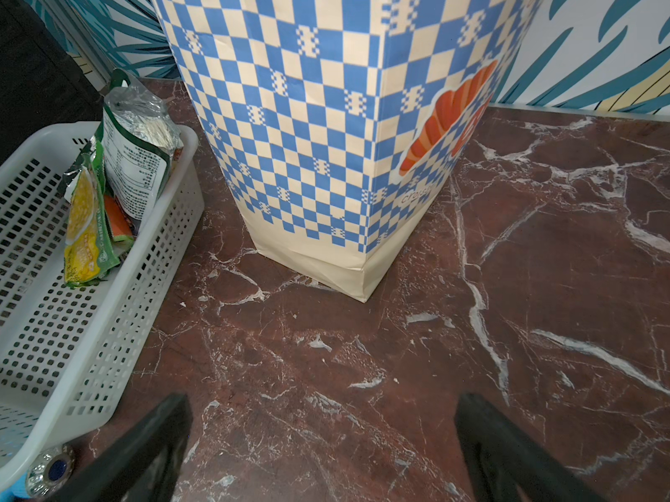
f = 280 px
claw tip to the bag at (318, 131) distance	0.134 meters
